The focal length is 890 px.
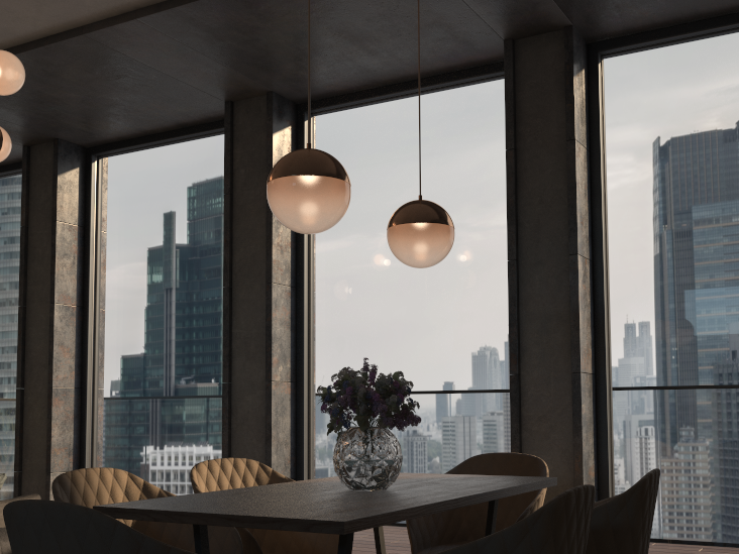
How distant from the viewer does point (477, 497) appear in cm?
254

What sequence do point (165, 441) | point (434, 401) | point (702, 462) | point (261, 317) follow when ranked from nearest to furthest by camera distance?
point (702, 462) < point (434, 401) < point (261, 317) < point (165, 441)

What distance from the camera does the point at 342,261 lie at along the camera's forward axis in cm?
559

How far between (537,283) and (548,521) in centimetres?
286

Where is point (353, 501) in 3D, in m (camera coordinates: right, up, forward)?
(-0.04, -0.60, 2.37)

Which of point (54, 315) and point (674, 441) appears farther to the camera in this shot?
point (54, 315)

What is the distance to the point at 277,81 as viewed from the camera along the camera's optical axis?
18.0 ft

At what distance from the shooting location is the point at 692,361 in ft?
14.6

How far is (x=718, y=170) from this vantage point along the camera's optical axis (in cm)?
452

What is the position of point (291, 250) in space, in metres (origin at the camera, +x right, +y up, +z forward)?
(-0.49, 0.16, 5.68)

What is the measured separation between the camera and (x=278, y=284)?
218 inches

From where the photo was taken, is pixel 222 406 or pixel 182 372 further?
pixel 182 372

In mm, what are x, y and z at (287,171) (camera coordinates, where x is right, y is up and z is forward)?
(-223, 286, 2459)

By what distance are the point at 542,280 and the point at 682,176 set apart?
89 centimetres

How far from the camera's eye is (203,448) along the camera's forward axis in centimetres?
596

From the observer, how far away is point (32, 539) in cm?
179

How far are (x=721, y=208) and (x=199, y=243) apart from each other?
11.2 feet

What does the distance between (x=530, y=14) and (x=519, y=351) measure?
5.62ft

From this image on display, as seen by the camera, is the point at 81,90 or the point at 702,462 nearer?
the point at 702,462

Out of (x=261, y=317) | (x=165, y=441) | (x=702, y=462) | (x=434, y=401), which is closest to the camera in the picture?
(x=702, y=462)

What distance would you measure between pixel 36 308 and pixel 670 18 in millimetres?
4664

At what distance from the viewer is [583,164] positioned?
15.4 feet

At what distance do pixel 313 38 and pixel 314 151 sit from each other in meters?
2.56
